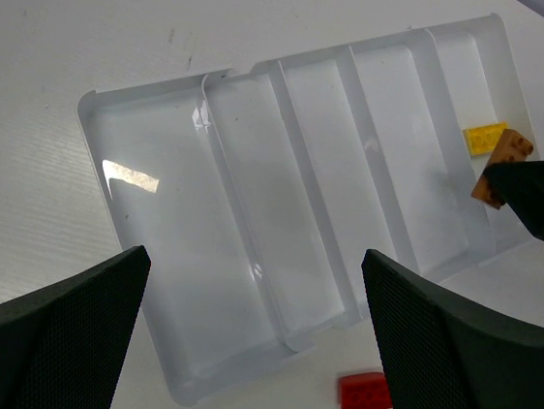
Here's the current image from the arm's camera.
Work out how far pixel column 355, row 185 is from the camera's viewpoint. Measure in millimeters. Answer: 407 millimeters
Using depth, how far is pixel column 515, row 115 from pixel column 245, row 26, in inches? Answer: 13.2 inches
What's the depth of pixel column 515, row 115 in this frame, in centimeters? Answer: 45.4 centimeters
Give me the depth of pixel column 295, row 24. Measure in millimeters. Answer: 398 millimeters
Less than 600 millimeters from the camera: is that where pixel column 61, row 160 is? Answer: yes
